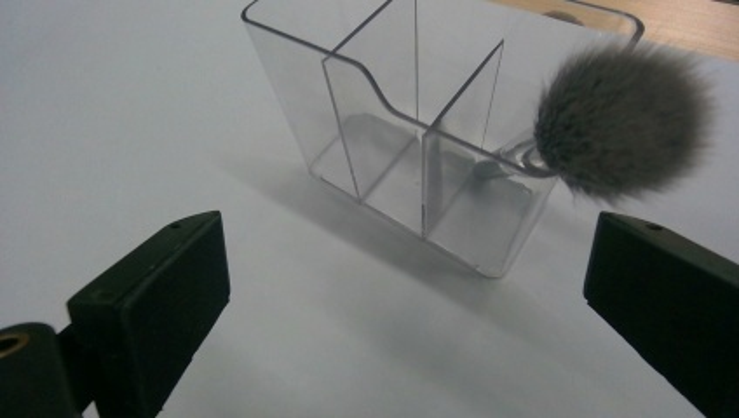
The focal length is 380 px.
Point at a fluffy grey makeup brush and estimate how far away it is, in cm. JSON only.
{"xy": [624, 105], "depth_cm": 6.4}
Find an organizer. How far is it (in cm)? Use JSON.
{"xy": [408, 79], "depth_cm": 19.7}
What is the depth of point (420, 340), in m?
0.173
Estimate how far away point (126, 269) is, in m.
0.066
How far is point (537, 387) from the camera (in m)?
0.158
